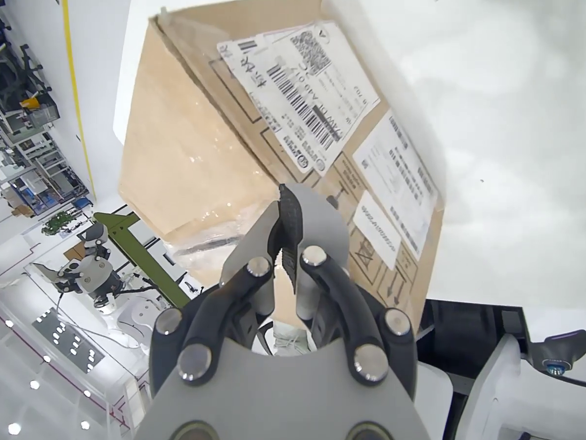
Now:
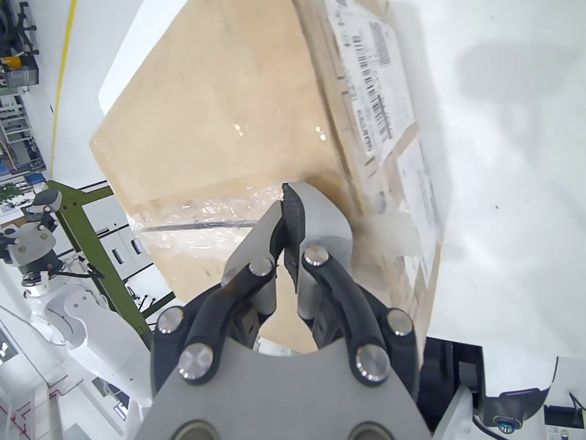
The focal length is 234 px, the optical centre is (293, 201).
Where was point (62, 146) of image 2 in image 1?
[98, 170]
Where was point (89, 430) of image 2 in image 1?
hidden
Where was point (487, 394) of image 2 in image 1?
[532, 340]
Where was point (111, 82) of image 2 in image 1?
[119, 113]
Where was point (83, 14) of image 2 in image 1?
[79, 42]
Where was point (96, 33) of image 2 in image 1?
[96, 58]
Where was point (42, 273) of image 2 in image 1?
[108, 294]
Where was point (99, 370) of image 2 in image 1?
hidden
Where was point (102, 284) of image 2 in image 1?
[159, 289]
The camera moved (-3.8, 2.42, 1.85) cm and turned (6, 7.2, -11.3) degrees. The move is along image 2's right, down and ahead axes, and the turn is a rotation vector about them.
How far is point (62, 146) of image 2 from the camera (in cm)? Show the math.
Match in image 1: (98, 170)
Lens distortion: too large to triangulate
Estimated depth: about 336.5 cm
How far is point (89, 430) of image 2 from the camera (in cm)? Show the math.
Match in image 1: hidden, so can't triangulate
Estimated depth: about 396.1 cm
